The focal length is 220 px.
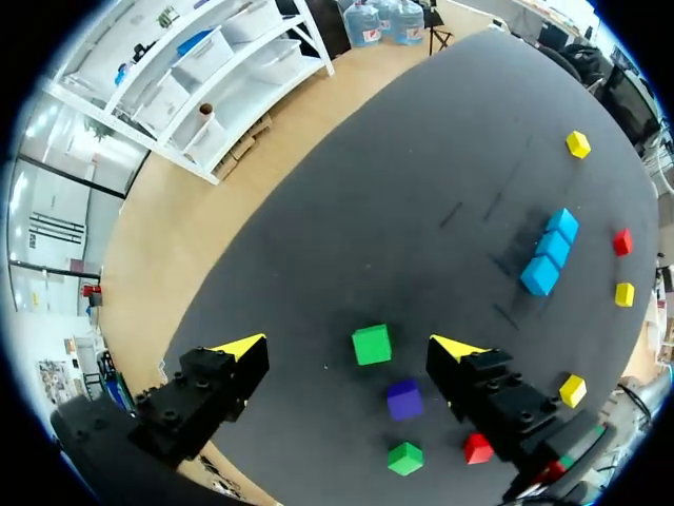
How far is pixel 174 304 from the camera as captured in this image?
1261 millimetres

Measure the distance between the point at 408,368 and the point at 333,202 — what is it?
200mm

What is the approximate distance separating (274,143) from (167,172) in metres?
1.30

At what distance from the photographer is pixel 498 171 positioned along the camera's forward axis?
0.687ft

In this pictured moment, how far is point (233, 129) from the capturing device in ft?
3.59

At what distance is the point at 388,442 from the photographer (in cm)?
19.5

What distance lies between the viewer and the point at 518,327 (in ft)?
0.60

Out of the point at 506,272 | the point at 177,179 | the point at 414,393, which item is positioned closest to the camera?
the point at 414,393

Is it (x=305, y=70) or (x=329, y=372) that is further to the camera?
(x=305, y=70)

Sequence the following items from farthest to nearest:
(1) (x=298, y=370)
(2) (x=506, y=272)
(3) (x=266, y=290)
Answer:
(3) (x=266, y=290), (1) (x=298, y=370), (2) (x=506, y=272)

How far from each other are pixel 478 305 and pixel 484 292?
15 millimetres

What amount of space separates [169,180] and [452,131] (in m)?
2.22

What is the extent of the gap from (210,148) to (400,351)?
143.0 cm

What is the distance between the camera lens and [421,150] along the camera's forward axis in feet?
0.77

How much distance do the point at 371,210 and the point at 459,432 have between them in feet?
0.95

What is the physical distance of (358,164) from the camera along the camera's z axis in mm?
247

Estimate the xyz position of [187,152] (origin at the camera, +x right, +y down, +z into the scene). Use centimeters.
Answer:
(-92.0, -60.9, 93.1)

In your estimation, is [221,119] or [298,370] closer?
[298,370]

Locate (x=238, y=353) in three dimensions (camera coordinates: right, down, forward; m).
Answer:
(-0.046, 0.040, 0.079)

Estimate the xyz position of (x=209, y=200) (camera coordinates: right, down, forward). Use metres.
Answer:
(-0.943, -0.388, 1.271)

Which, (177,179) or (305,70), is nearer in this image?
(305,70)

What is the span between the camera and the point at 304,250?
247 mm

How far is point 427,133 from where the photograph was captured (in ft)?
0.77
